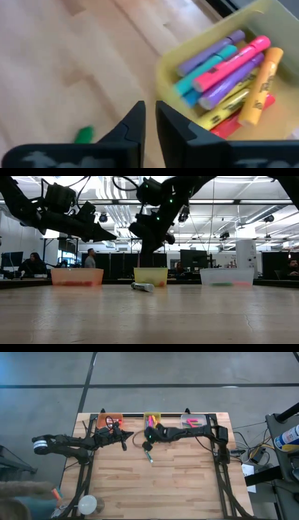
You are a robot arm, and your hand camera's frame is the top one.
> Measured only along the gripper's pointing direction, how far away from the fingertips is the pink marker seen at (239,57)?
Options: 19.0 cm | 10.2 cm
10.2 cm
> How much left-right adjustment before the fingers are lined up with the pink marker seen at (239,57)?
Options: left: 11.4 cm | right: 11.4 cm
right: 11.4 cm
